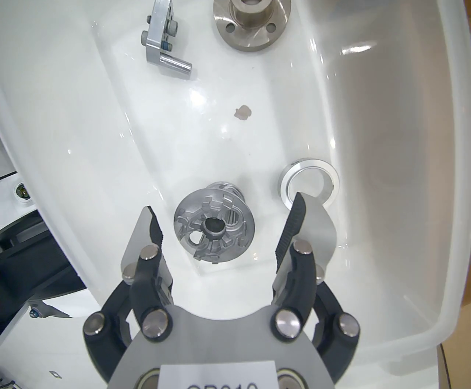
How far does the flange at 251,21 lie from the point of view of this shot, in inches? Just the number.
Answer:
4.7
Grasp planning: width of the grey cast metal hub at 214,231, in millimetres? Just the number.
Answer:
58
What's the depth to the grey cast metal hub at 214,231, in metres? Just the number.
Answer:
0.131
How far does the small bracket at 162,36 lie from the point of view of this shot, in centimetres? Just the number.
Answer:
12.3
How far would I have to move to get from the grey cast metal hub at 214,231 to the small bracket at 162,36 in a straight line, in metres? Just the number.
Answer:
0.149
